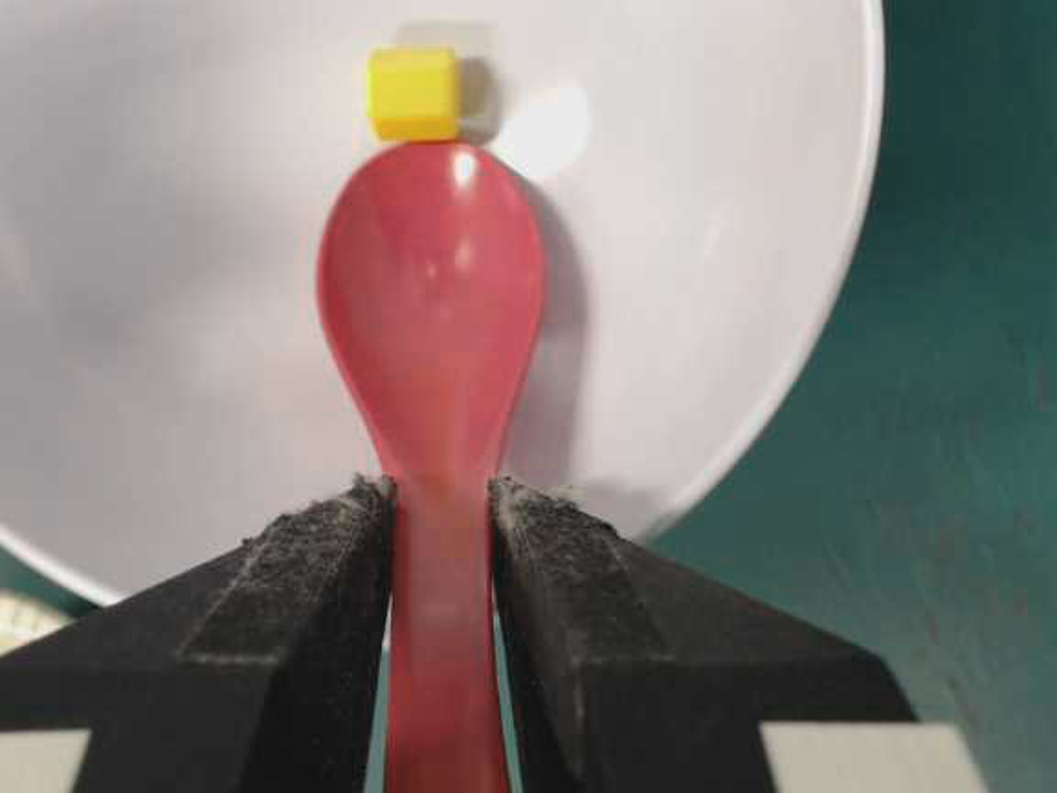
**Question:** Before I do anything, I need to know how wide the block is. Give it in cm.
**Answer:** 1.4cm.

